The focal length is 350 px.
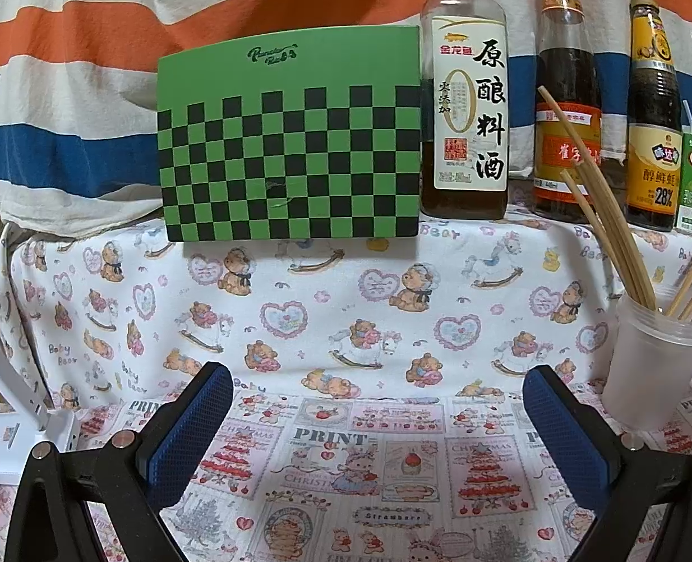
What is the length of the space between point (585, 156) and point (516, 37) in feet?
0.497

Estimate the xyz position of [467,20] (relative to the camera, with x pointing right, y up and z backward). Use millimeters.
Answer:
(87, 195, -191)

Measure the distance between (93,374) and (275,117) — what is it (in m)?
0.351

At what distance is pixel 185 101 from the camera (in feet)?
0.599

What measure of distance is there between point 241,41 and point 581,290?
12.04 inches

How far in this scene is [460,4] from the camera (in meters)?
0.188

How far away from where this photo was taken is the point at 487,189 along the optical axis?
9.44 inches

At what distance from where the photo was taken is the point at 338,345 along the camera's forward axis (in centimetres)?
26.3

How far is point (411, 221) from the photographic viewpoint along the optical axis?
20.4 centimetres

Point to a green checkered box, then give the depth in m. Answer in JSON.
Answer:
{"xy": [290, 138], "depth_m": 0.189}

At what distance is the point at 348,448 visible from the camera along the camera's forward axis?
225mm

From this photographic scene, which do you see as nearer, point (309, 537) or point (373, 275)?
point (309, 537)

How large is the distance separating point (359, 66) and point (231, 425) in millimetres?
267

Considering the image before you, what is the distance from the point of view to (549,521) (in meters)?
0.140

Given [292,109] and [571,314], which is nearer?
[292,109]

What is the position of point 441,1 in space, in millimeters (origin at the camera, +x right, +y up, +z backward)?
(68, 213, -191)

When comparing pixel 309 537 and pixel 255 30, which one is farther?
pixel 255 30

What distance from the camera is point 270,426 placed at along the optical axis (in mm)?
247
